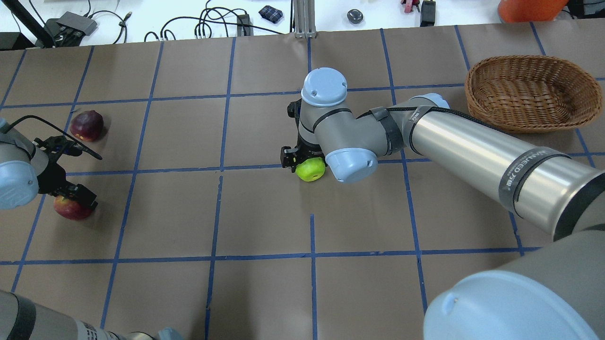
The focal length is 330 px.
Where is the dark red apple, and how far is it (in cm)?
(88, 125), 90.2 cm
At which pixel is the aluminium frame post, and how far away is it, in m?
(304, 11), 0.973 m
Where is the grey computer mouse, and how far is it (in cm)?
(355, 16), 119.5 cm
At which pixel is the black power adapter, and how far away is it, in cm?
(428, 8), 117.9 cm
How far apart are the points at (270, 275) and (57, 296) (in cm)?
50.5
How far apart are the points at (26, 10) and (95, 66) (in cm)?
31.7
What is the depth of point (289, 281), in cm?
76.8
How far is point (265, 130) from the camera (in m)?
0.940
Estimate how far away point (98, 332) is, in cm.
42.5
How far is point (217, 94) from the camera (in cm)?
100.0
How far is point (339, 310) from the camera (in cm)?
73.2
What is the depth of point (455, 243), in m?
0.777
